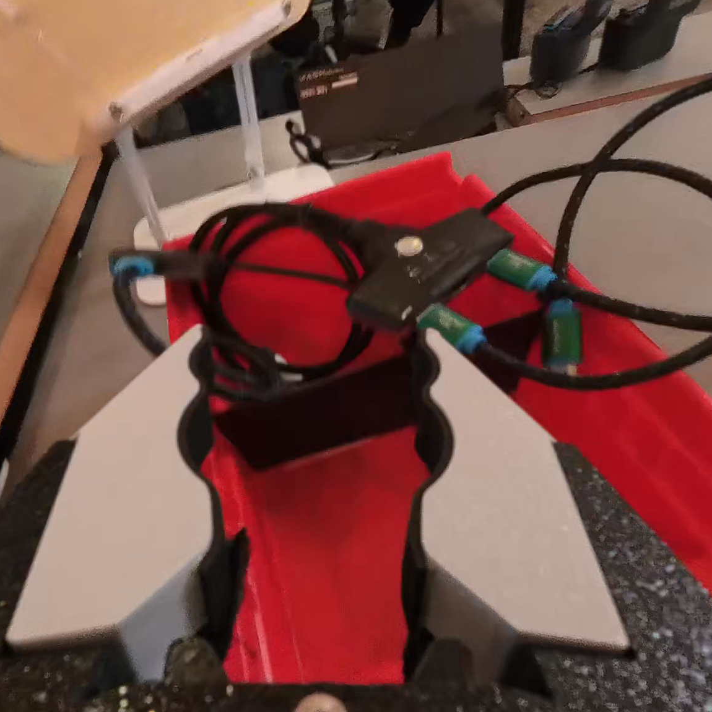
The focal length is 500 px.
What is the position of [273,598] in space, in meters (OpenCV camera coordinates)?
(-0.045, 0.129, 0.255)

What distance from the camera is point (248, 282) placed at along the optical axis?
0.363m

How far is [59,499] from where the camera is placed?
0.243 feet

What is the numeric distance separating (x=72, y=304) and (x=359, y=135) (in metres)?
0.409

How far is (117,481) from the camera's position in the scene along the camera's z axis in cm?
7.8

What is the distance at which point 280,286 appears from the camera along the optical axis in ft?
1.225

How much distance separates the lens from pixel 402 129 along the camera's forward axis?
0.658 meters

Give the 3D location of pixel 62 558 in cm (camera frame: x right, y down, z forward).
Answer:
(-4.2, 2.9, 6.5)

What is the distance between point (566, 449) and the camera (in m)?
0.095

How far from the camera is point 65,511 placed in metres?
0.072

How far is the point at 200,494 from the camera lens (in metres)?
0.078

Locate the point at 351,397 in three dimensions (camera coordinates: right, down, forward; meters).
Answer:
(-0.005, 0.025, 0.291)

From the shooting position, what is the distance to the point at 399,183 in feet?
1.196
